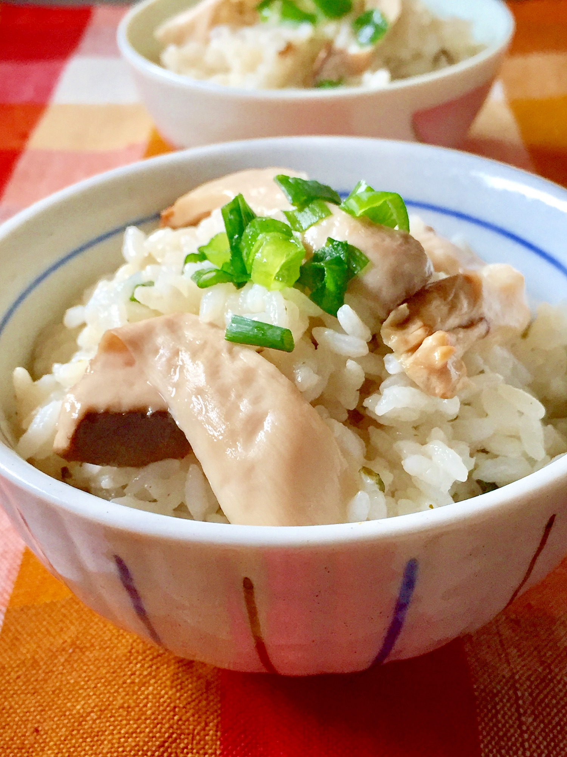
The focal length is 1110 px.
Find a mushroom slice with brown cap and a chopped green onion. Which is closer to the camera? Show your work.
Mushroom slice with brown cap: pixel (244, 424), depth ≈ 19.5 cm
Chopped green onion: pixel (235, 234), depth ≈ 22.3 cm
Depths: 19.5 < 22.3
Answer: mushroom slice with brown cap
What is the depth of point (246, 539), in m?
0.166
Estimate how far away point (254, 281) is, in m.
0.213
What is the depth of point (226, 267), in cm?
21.9
